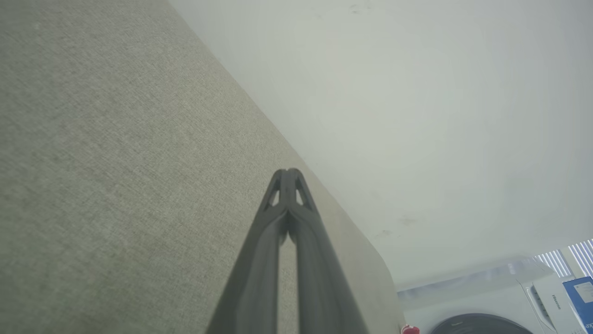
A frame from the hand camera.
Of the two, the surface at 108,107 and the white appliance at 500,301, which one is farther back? white appliance at 500,301
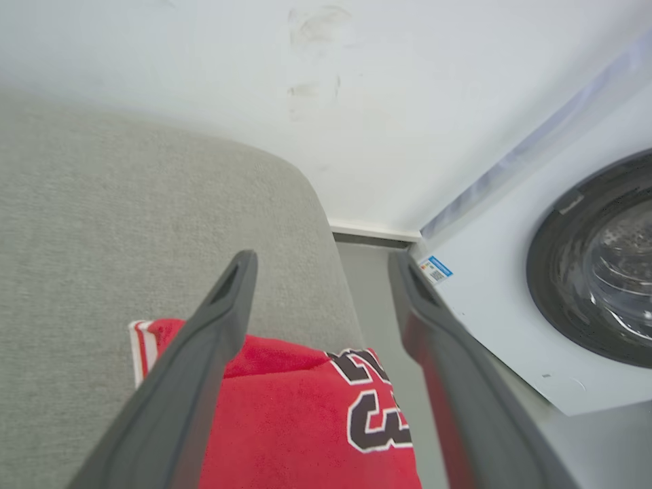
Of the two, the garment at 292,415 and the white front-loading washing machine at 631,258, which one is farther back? white front-loading washing machine
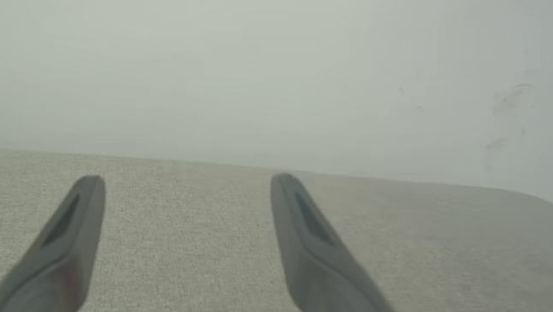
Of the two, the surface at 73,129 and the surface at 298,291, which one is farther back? surface at 73,129
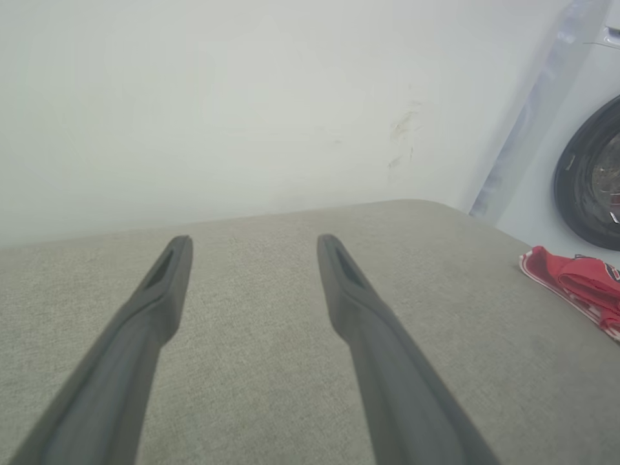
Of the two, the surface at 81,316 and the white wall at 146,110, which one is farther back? white wall at 146,110
